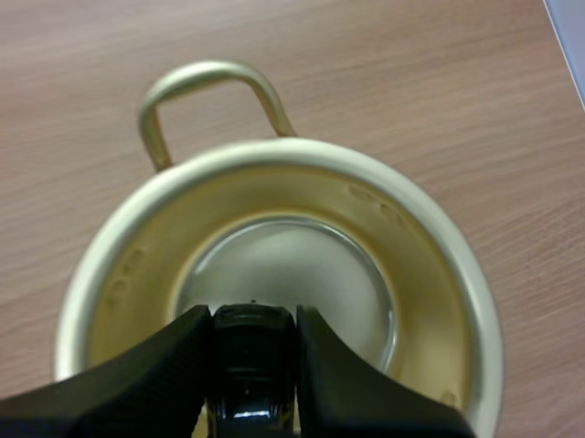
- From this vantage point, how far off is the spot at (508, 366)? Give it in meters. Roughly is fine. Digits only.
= 0.20
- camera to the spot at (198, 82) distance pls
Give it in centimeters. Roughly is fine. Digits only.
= 21
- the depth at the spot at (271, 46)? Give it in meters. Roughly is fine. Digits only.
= 0.22
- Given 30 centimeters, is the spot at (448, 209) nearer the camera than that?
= Yes
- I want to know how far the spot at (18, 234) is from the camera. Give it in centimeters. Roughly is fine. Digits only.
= 20
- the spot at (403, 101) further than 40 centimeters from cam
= No
